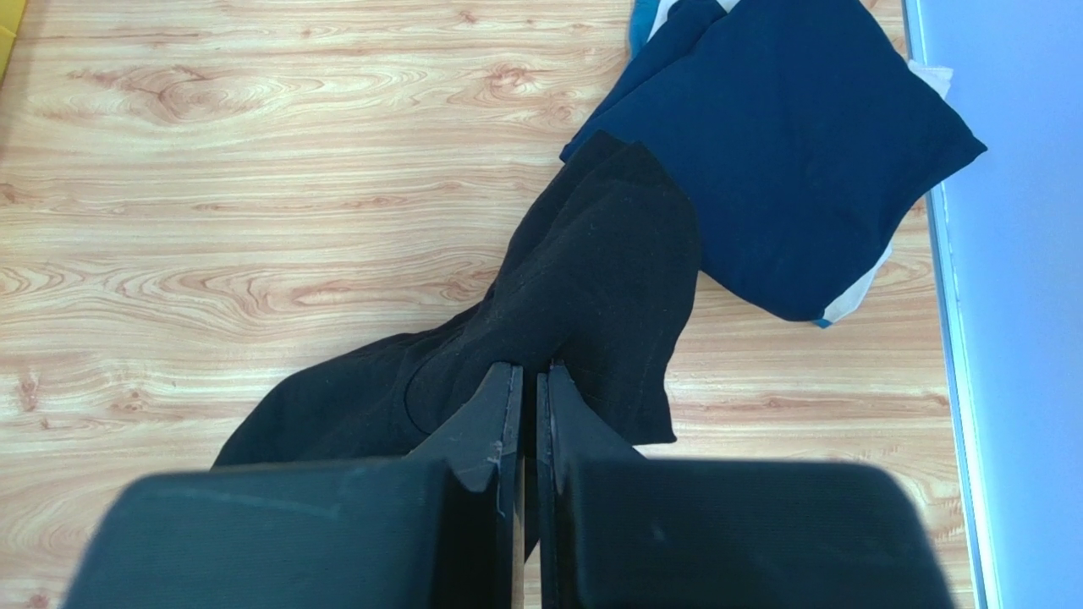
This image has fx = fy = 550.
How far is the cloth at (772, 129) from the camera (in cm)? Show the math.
Actual size: about 22.1 cm
Opposite edges: (655, 35), (895, 228)
Apparent size = sqrt((895 - 655)^2 + (228 - 35)^2) = 308 px
Distance = focal length * actual size / apparent size = 550 * 22.1 / 308 = 39.5 cm
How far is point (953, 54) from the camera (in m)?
0.494
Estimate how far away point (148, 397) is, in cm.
46.0
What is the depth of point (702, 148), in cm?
39.2
